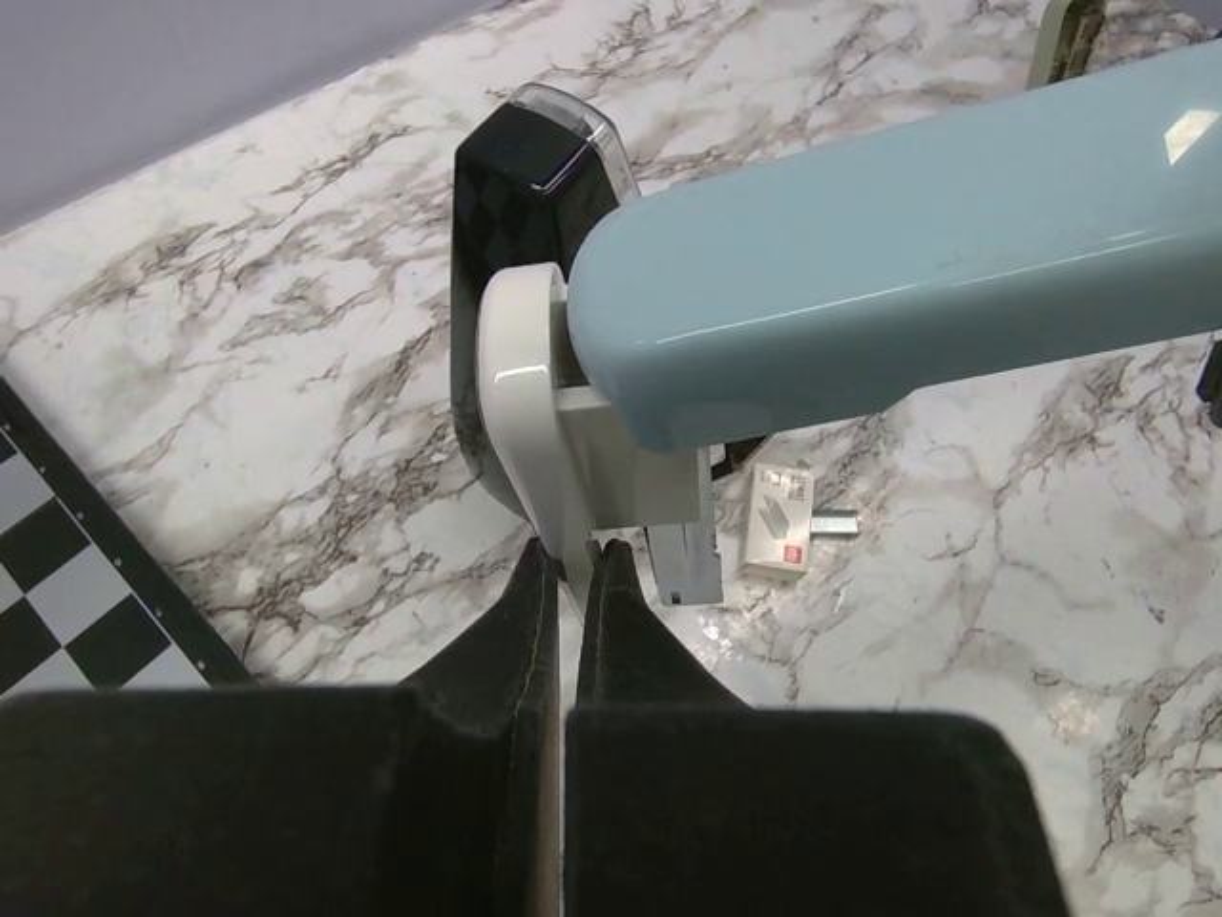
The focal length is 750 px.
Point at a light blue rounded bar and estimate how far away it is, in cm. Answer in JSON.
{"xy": [1037, 228], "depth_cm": 7.6}
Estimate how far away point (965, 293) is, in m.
0.077
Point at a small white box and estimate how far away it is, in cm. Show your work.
Location: (783, 491)
Endpoints: (773, 576), (785, 469)
Apparent size = √((785 - 773)² + (576 - 469)²) = 108 px
Actual size ≈ 5.5 cm
Depth = focal length × actual size / apparent size = 750 × 5.5 / 108 = 38.2 cm
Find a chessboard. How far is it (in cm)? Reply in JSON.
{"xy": [96, 616], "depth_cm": 34.3}
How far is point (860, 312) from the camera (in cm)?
7.9
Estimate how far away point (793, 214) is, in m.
0.085
